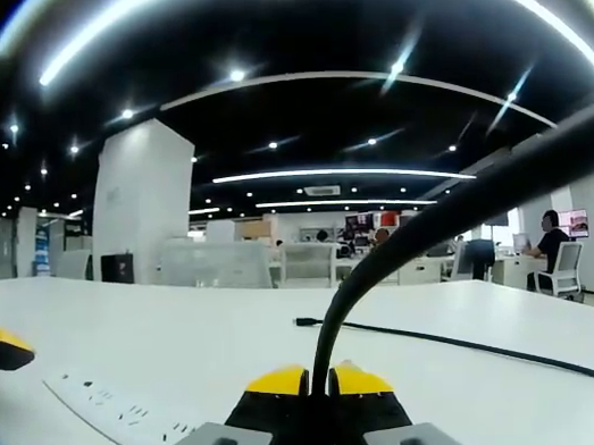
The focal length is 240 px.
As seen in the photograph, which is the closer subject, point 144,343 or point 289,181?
point 144,343

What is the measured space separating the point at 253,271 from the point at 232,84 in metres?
2.248

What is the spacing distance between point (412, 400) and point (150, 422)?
7.66 inches

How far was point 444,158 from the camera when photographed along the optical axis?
4385 mm

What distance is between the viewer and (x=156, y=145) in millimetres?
2499

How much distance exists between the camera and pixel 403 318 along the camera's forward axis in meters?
0.337

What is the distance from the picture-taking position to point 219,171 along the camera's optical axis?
533.8 cm

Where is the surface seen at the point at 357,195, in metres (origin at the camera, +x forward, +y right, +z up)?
(5.410, 1.374, 0.631)

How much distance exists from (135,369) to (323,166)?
523.6 centimetres

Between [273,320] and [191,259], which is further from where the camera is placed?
[191,259]

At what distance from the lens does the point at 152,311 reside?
16.00 inches

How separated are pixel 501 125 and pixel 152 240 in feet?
17.857

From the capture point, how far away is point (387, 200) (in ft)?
17.458

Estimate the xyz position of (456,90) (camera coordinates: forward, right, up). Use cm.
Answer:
(203.0, 176.9, 162.0)

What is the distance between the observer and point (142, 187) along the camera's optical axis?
2311 mm

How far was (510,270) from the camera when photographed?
166.5 cm

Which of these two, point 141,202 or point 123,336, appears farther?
point 141,202
